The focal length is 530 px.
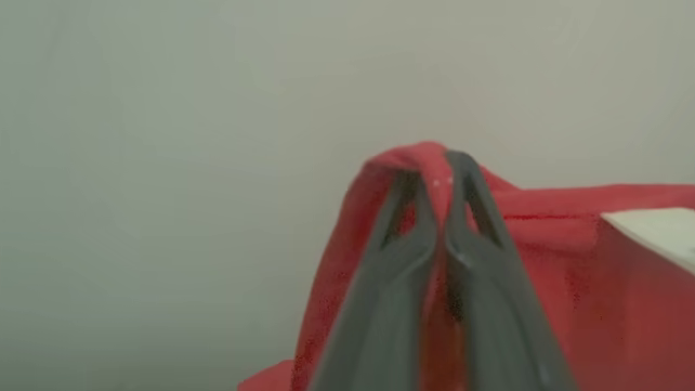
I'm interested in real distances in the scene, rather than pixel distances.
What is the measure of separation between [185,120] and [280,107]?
5.7 cm

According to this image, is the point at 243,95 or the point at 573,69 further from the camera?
the point at 573,69

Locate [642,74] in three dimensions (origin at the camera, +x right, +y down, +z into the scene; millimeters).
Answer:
(250, -102, 408)

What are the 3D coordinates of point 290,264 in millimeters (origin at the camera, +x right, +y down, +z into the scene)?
(-39, 50, 395)

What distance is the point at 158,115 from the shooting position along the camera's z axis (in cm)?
32.5

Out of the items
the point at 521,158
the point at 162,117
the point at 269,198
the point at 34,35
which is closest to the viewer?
the point at 34,35

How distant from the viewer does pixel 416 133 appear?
0.376 meters

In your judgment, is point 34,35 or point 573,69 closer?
point 34,35

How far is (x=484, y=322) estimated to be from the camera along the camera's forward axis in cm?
7.0

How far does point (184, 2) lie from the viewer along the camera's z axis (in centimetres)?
30.2

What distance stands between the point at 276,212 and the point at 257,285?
0.059 metres

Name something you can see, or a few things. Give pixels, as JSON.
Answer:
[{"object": "garment", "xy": [676, 346]}]

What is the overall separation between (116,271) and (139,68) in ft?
0.440

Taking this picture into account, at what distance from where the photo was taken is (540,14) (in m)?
0.361

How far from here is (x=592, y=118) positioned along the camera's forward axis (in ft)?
1.357

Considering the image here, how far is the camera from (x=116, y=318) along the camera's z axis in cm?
37.7

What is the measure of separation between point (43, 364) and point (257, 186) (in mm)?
182

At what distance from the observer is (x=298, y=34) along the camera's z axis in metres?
0.324
